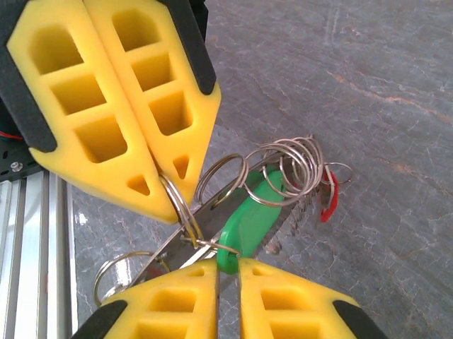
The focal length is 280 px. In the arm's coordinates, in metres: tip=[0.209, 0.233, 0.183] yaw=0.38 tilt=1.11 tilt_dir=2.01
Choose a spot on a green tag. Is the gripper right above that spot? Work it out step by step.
Green tag: pixel (245, 229)
Spot straight below the gripper: (230, 271)
Error right in the picture ≈ 0.005 m
Error up in the picture ≈ 0.016 m
Picture right, in the arm's axes = (cos(yaw), sin(yaw)) = (cos(0.38), sin(0.38)) = (0.929, 0.371)
Picture up, in the arm's axes = (-sin(yaw), cos(yaw)) = (-0.371, 0.929)
Move = error right × picture right + error up × picture up = 0.005 × (0.929, 0.371) + 0.016 × (-0.371, 0.929) = (-0.001, 0.017) m
Target = tip + move = (0.209, 0.233) + (-0.001, 0.017) = (0.208, 0.250) m
Length of the move = √((-0.001)² + 0.017²) = 0.017 m
Lined up (within 0.02 m)? 0.017 < 0.02, so yes
